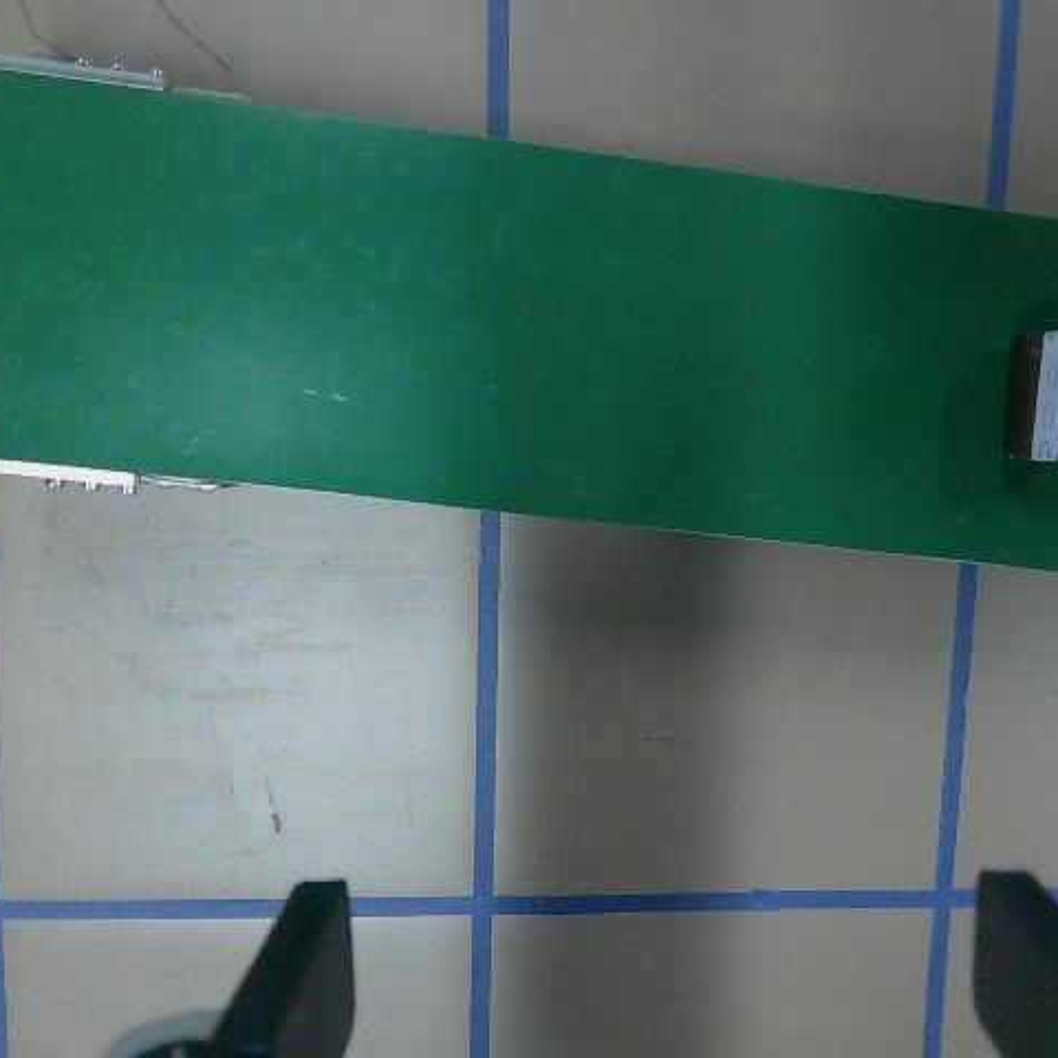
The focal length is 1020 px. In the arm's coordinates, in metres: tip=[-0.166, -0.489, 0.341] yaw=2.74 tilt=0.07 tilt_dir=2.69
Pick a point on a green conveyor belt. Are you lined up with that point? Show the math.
Green conveyor belt: pixel (208, 287)
Spot straight below the gripper: (554, 574)
Gap right in the picture ≈ -0.140 m
Gap up in the picture ≈ 0.130 m
Picture right, in the arm's axes = (cos(yaw), sin(yaw)) = (cos(2.74), sin(2.74)) = (-0.920, 0.391)
Picture up, in the arm's axes = (-sin(yaw), cos(yaw)) = (-0.391, -0.920)
Move = gap right × picture right + gap up × picture up = -0.140 × (-0.920, 0.391) + 0.130 × (-0.391, -0.920) = (0.078, -0.174) m
New position = tip + move = (-0.166, -0.489) + (0.078, -0.174) = (-0.088, -0.663) m
Distance to move = √(0.078² + (-0.174)²) = 0.191 m
Lined up (within 0.02 m)? 0.191 ≥ 0.02, so no
